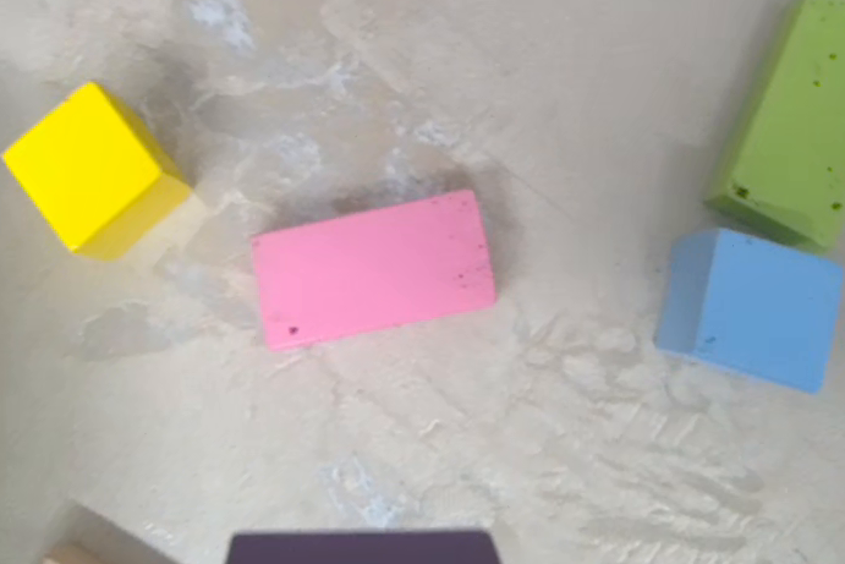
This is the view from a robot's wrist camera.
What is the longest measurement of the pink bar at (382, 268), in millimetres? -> About 61mm.
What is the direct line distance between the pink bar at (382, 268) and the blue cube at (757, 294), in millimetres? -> Straight line: 91mm.
